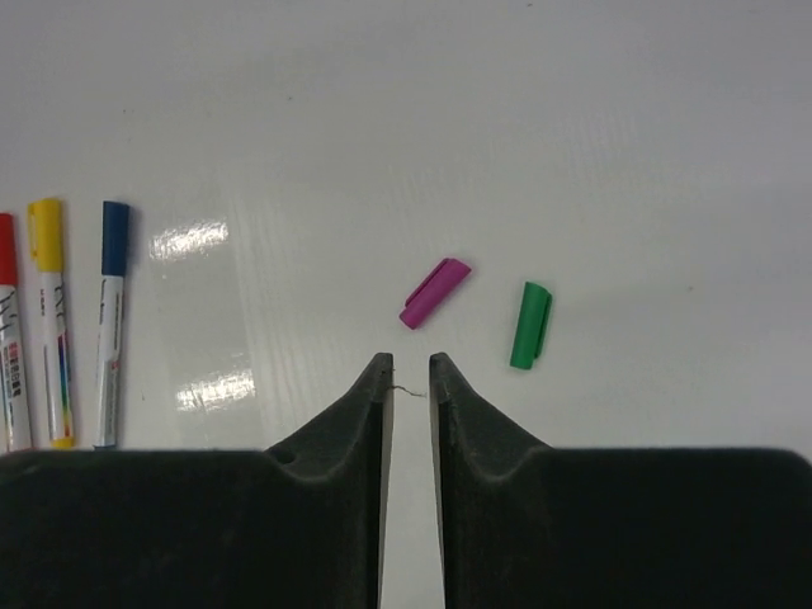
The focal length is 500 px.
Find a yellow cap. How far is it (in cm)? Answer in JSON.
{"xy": [47, 234], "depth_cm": 27.2}
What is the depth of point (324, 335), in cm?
26.0
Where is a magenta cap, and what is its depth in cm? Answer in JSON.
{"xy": [434, 292], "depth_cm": 24.5}
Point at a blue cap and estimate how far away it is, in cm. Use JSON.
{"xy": [116, 240], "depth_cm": 26.7}
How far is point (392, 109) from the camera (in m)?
0.26
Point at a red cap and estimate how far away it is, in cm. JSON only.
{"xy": [6, 248], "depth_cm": 27.8}
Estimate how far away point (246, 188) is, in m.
0.27
